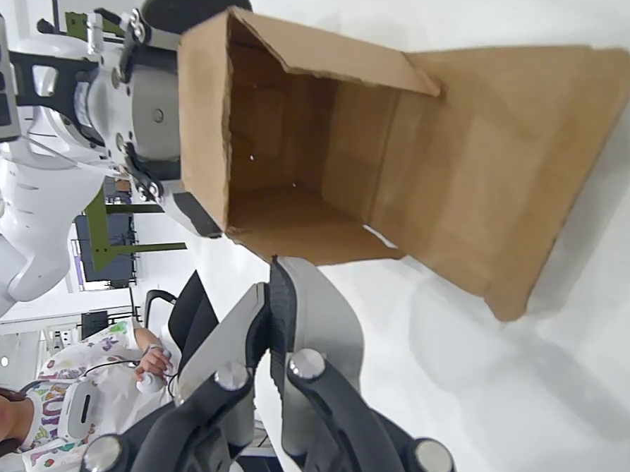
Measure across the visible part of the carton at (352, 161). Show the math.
Real size ≈ 16.6 cm
Edge pixels: (181, 144), (583, 186)
Size in pixels = sqrt((583 - 181)^2 + (186 - 144)^2) = 404 px
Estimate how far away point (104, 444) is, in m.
0.07
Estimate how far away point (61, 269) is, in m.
0.47
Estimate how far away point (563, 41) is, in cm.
9.2
